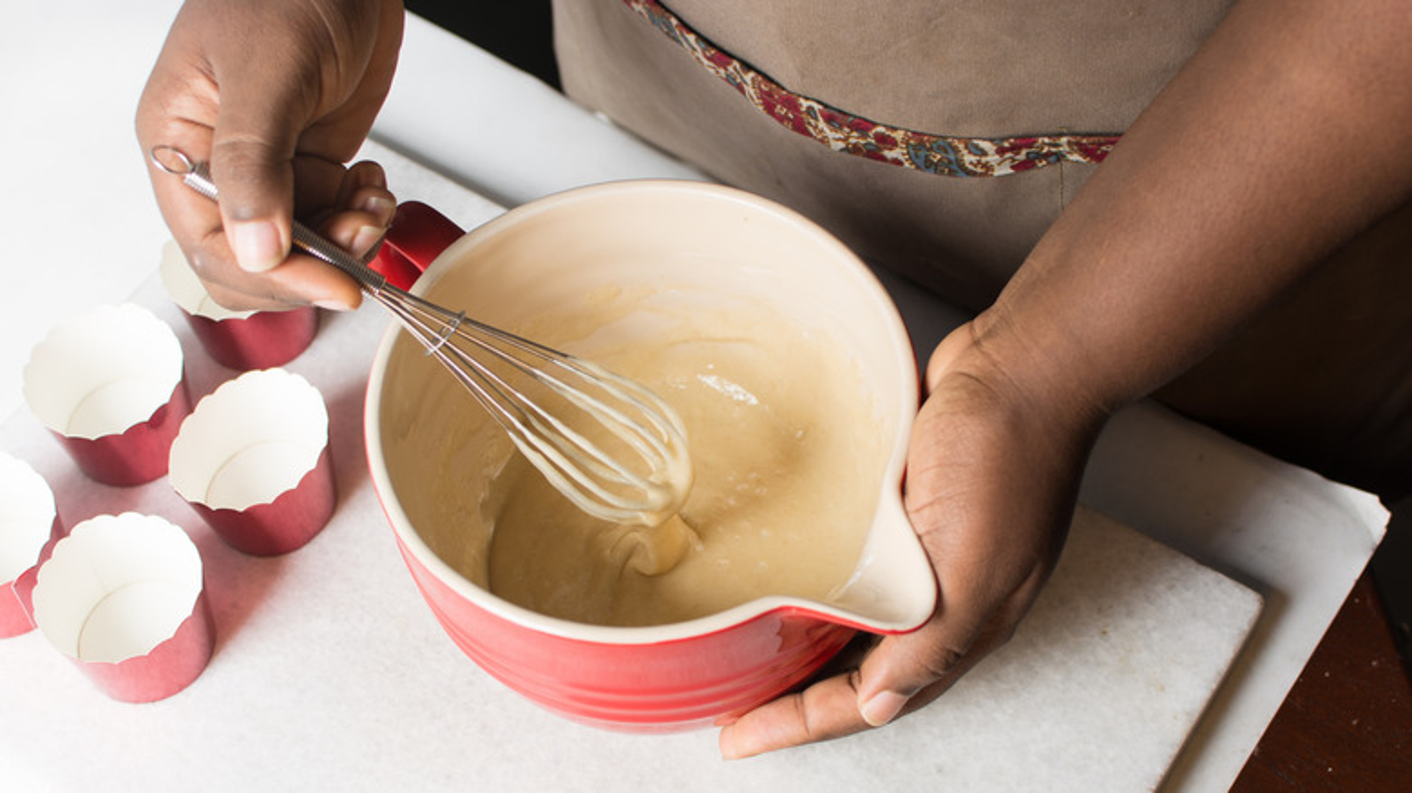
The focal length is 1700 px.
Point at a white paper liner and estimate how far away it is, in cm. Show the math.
Pixel: (116, 587)
Opposite edges: (40, 630), (194, 545)
Apparent size = √((194 − 40)² + (630 − 545)²) = 176 px
True size ≈ 6.2 cm
Depth = focal length × true size ÷ apparent size = 1700 × 6.2 ÷ 176 = 59.9 cm
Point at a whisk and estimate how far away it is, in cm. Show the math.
Pixel: (502, 368)
Opposite edges: (154, 147), (683, 495)
Apparent size = √((683 − 154)² + (495 − 147)²) = 633 px
True size ≈ 21.5 cm
Depth = focal length × true size ÷ apparent size = 1700 × 21.5 ÷ 633 = 57.7 cm
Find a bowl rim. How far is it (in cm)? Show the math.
Pixel: (690, 625)
Opposite edges: (370, 468), (918, 397)
Apparent size = √((918 − 370)² + (468 − 397)²) = 553 px
True size ≈ 16.2 cm
Depth = focal length × true size ÷ apparent size = 1700 × 16.2 ÷ 553 = 49.8 cm
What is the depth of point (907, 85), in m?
0.64
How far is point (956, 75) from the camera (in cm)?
63.0
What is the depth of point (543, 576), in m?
0.60
